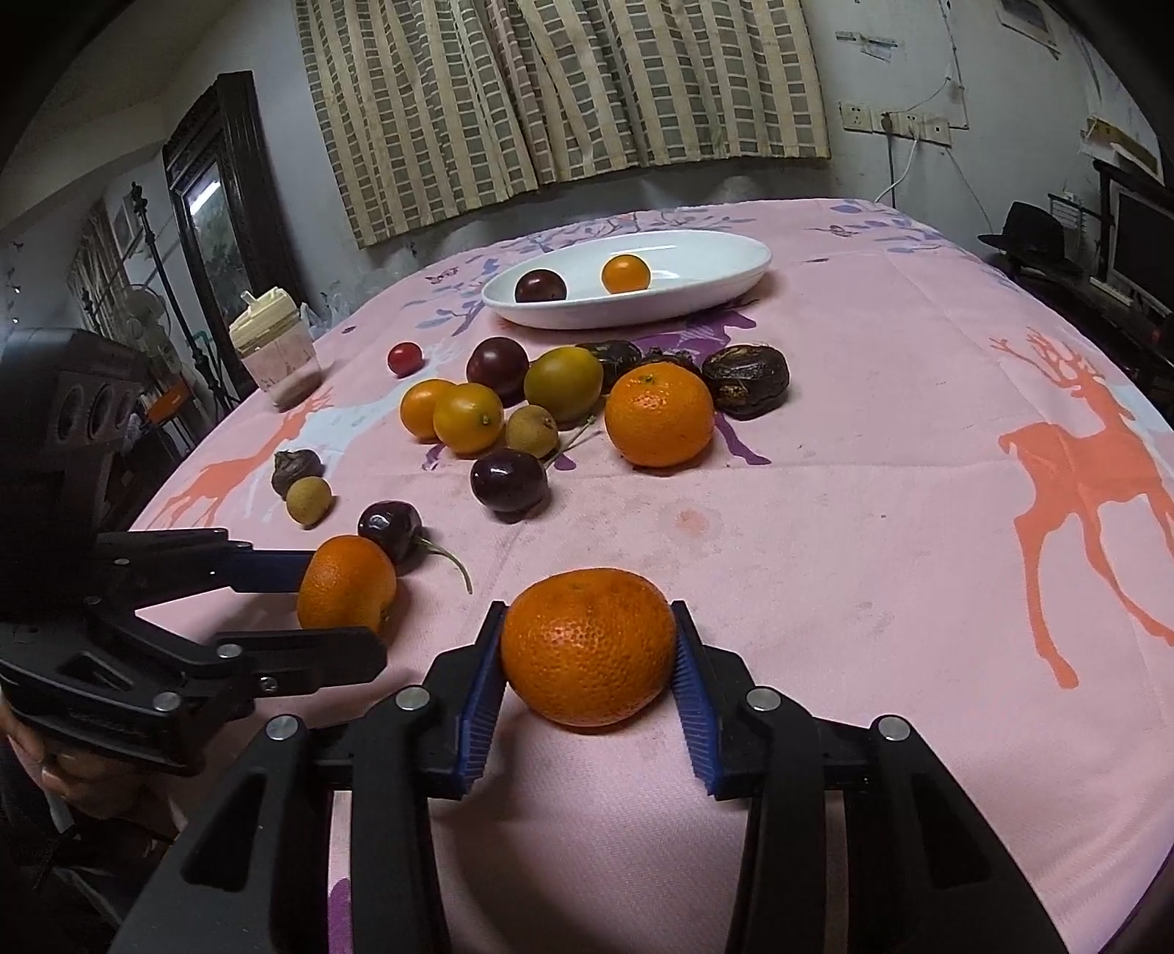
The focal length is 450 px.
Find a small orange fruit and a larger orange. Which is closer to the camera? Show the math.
Small orange fruit: at (658, 412), depth: about 16.9 cm
Larger orange: at (588, 641), depth: about 9.4 cm
Comparison: 9.4 < 16.9
Answer: larger orange
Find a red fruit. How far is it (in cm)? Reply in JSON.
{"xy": [405, 359], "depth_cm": 35.1}
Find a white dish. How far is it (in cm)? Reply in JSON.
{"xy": [698, 266], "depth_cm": 38.1}
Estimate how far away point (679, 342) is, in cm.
26.8
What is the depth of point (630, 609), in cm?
9.8
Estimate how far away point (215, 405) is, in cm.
169.5
